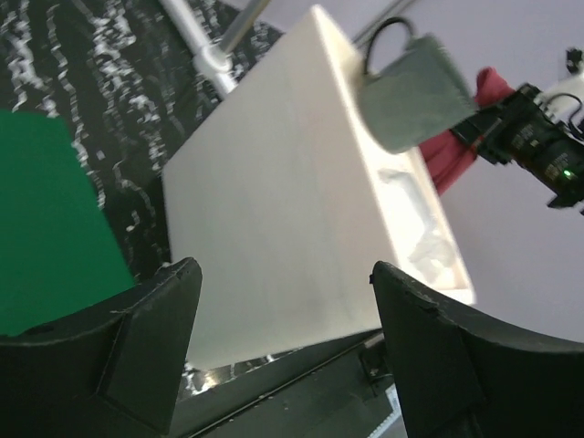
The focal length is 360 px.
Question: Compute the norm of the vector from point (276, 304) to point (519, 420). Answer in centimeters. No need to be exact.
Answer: I get 24 cm.

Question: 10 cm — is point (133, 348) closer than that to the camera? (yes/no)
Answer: yes

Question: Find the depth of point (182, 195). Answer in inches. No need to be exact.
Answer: The camera is 16 in from point (182, 195).

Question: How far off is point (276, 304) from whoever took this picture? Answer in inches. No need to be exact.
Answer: Estimated at 12 in.

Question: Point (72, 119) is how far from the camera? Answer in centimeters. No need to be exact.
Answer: Somewhere near 41 cm.

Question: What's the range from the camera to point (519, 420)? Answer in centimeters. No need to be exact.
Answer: That's 6 cm.

